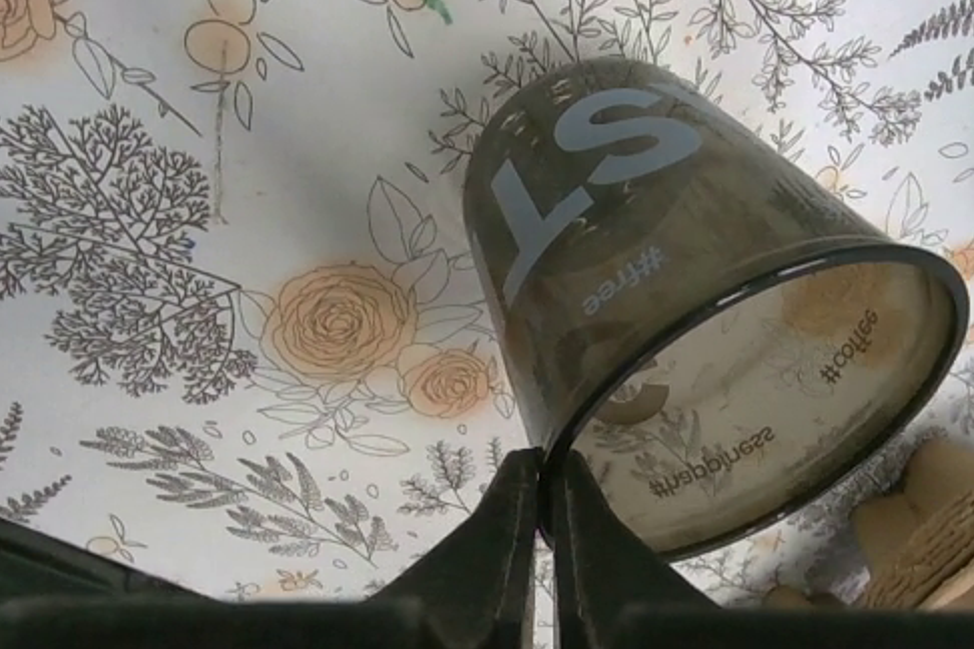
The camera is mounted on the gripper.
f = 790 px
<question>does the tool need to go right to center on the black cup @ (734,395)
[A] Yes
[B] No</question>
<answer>A</answer>
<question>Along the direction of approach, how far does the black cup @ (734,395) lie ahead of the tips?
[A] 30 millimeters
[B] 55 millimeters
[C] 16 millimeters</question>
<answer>A</answer>
